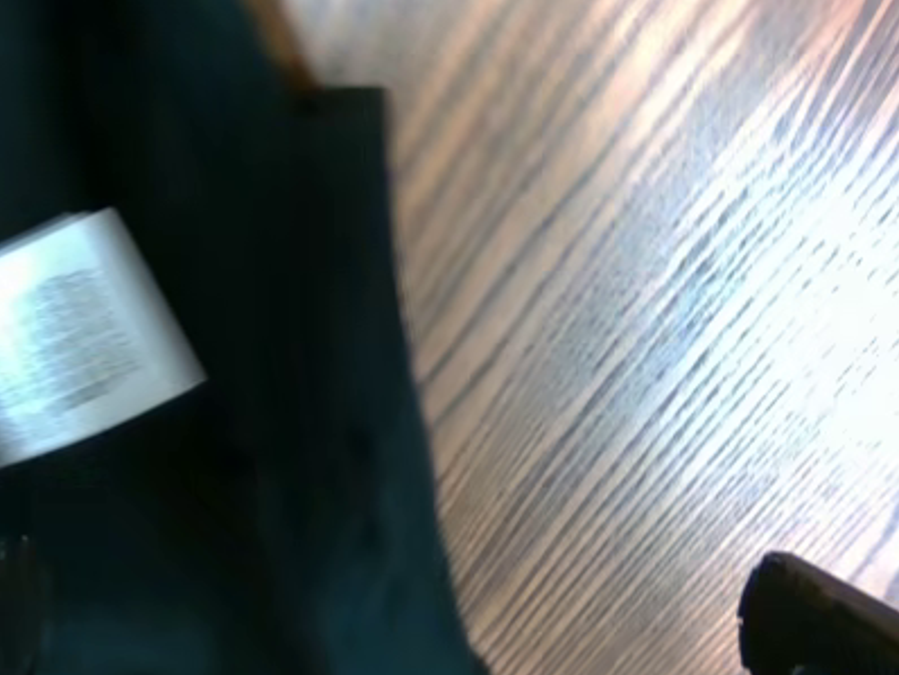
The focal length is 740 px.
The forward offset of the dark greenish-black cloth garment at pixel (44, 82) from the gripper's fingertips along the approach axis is 98 mm.
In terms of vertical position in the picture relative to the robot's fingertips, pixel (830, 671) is further down.
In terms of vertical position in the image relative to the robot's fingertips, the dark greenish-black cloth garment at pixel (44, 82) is further up.
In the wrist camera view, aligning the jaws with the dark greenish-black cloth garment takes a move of 79 mm to the left and 48 mm up.
